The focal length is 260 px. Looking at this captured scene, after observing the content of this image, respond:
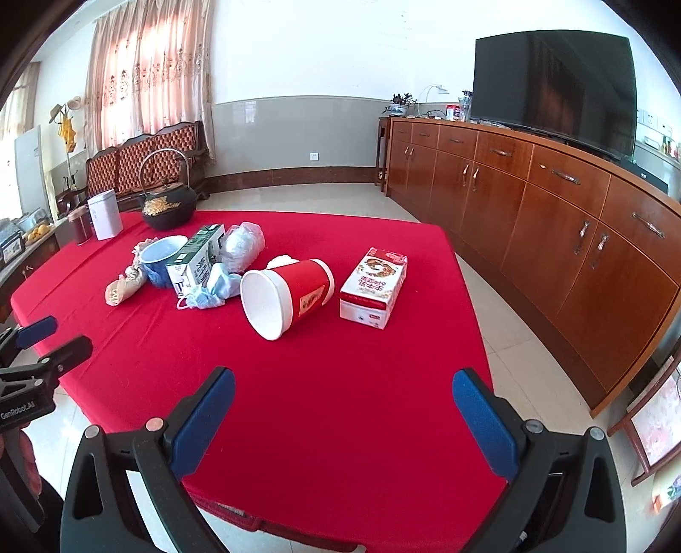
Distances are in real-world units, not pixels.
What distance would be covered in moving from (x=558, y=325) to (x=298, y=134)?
2614 mm

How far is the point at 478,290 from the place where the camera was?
112.7 centimetres

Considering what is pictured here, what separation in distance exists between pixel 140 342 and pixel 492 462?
1.087 ft

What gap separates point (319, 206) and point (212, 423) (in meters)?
2.053

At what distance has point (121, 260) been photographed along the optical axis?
39.0cm

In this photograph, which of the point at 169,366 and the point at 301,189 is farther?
the point at 301,189

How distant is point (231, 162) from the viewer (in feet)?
7.440

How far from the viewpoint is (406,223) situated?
511mm

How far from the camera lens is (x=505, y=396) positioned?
670 millimetres

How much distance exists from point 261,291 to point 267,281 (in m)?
0.016

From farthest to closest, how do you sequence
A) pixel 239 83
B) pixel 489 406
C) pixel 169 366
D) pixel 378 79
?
pixel 378 79
pixel 239 83
pixel 169 366
pixel 489 406

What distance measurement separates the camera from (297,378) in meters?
0.216

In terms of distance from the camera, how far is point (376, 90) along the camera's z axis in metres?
2.068

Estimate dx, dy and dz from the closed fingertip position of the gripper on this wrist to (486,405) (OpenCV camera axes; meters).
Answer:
(0.049, 0.003, -0.053)

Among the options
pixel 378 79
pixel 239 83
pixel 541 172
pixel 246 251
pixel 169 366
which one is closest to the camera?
pixel 169 366

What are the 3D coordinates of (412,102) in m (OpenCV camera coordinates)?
(0.669, -1.858, 1.974)

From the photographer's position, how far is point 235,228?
1.216 feet

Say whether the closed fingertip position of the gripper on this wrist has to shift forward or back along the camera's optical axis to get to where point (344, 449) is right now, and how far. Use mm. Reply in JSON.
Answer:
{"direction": "forward", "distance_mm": 36}

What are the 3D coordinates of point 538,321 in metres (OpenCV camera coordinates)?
(0.811, 0.117, 0.862)

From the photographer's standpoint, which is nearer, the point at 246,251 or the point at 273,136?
the point at 246,251

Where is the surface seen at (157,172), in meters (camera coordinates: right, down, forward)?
(-1.831, -1.198, 1.883)

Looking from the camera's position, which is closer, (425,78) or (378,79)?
(425,78)

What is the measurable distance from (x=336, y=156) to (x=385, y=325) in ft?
8.672

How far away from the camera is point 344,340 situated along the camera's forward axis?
25.5cm

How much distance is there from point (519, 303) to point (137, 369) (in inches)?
49.56

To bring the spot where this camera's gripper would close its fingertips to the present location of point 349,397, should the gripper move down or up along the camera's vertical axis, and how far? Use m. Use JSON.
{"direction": "down", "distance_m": 0.048}

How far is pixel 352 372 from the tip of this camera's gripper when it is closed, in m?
0.100
